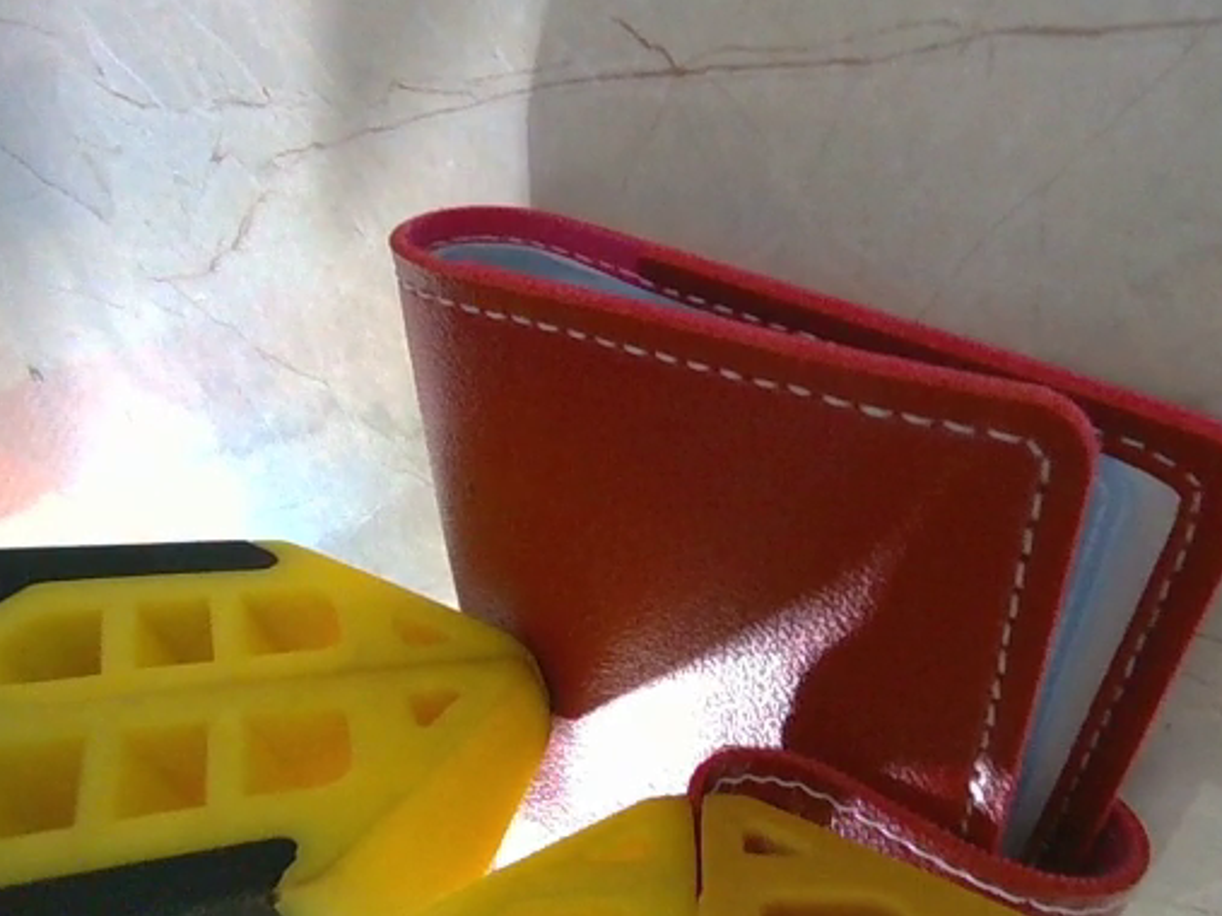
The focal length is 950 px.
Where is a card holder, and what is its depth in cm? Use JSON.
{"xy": [772, 517], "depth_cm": 8.0}
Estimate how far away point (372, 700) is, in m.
0.104
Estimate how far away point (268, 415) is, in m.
0.151
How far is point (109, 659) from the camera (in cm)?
10.0
